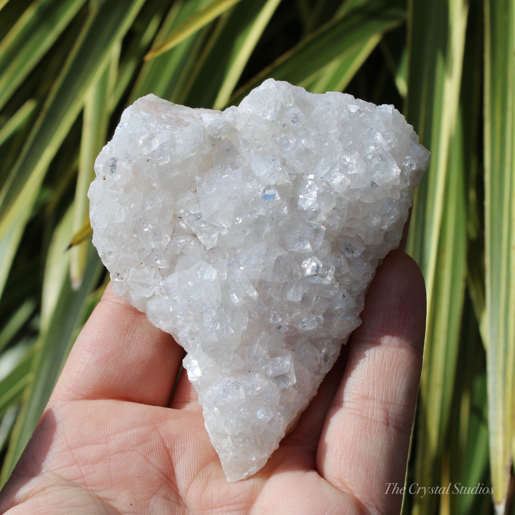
the mineral specimen grip opening (cm) = 6.6
the mineral specimen z distance from camera (cm) = 19.1
